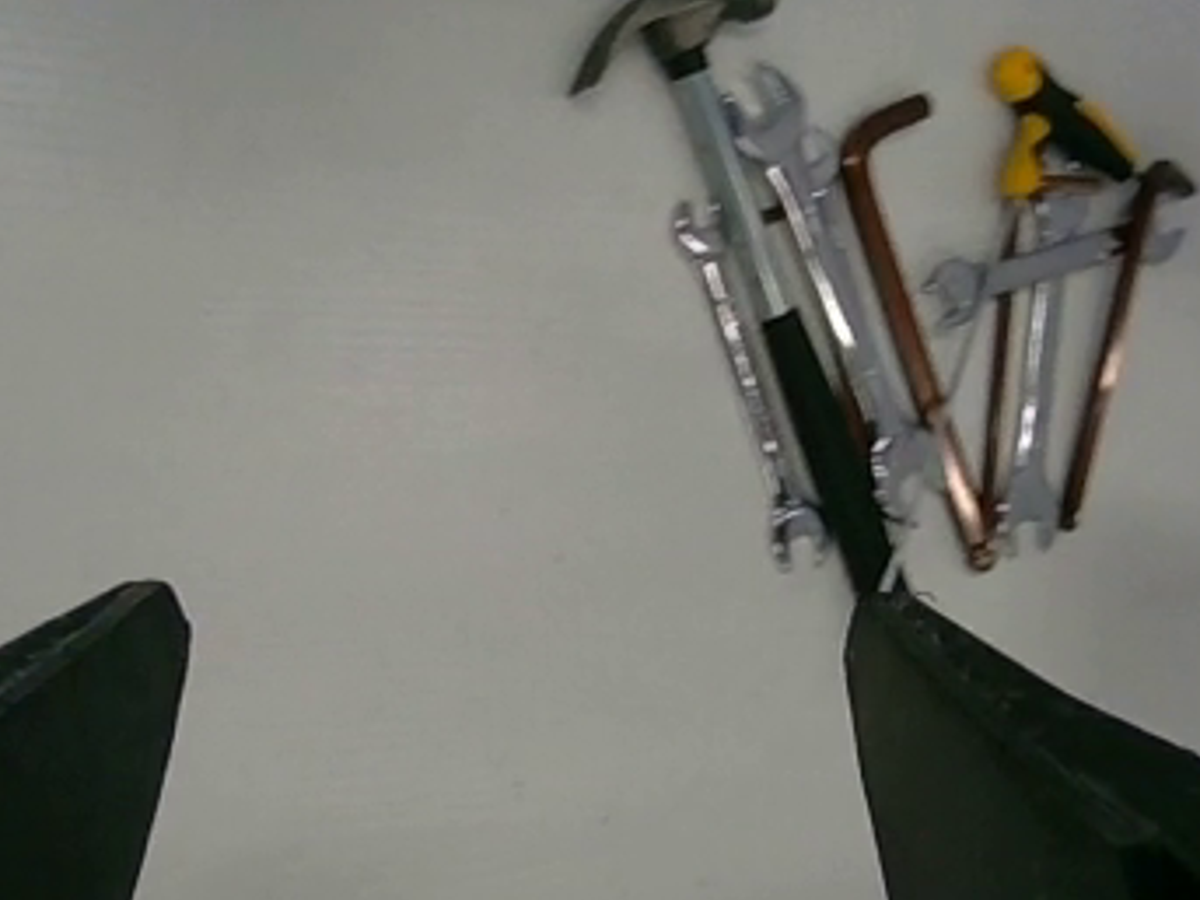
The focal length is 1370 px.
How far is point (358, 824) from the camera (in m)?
0.412
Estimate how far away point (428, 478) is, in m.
0.422
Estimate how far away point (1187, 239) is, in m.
0.574
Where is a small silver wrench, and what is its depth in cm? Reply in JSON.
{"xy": [778, 138], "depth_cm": 47.1}
